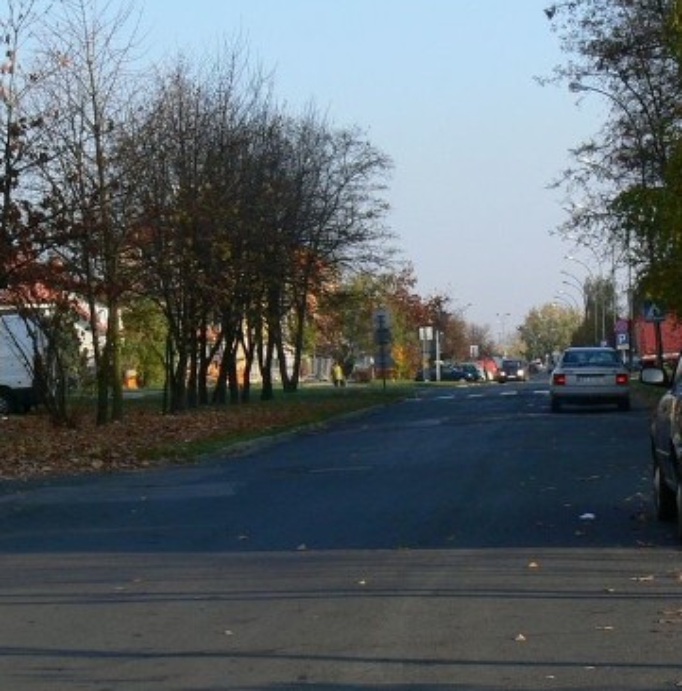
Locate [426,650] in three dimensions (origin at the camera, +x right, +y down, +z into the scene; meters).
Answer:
(0.42, 1.51, 8.92)

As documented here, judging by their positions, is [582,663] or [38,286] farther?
[38,286]

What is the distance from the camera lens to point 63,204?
30.2 meters

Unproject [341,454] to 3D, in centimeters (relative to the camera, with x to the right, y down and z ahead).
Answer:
(0, 159, 2642)

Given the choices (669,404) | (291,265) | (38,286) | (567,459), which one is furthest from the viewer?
(291,265)

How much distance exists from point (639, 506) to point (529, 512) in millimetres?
1109

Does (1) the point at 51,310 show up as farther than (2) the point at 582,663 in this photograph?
Yes

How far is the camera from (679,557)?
12467 mm

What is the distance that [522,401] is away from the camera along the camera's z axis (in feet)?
176

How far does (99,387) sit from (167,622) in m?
24.4

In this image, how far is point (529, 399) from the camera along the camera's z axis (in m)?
56.0

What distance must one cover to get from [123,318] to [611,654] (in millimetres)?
33252

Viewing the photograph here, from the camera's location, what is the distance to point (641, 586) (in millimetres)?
11035

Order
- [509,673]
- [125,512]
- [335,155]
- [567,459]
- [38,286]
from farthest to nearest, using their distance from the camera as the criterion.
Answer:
[335,155] → [38,286] → [567,459] → [125,512] → [509,673]

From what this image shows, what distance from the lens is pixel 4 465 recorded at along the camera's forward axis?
2504 cm

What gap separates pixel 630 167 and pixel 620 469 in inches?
944

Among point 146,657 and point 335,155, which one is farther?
point 335,155

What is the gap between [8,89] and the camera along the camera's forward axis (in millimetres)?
29563

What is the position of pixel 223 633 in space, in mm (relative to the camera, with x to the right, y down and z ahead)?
(-628, 1549, 9723)

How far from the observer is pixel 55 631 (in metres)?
10.1

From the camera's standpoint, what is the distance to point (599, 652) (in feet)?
28.5

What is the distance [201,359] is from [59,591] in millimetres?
35020

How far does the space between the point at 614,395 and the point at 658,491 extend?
2792 centimetres
